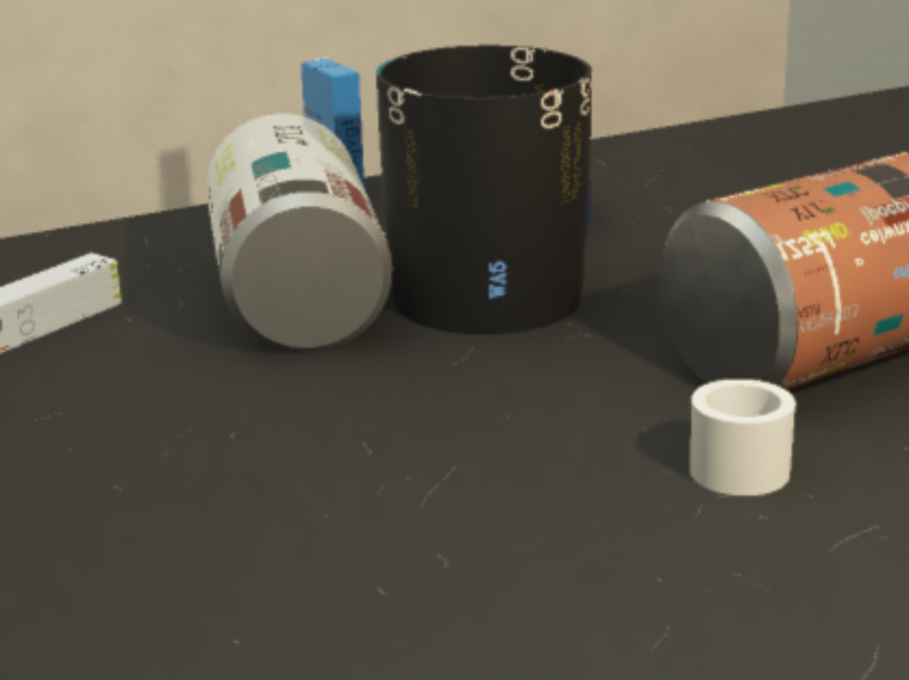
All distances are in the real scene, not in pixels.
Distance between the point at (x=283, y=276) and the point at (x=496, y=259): 8.4 cm
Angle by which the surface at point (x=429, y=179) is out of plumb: 1°
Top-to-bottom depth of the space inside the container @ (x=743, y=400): 2.2 cm
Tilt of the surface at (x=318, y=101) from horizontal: 90°
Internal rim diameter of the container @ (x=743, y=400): 2.5 cm
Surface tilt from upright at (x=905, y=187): 66°
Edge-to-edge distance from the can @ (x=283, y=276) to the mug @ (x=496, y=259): 0.4 cm
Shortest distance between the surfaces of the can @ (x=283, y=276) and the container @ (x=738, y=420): 14.9 cm
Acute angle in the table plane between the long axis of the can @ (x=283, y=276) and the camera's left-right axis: 80°
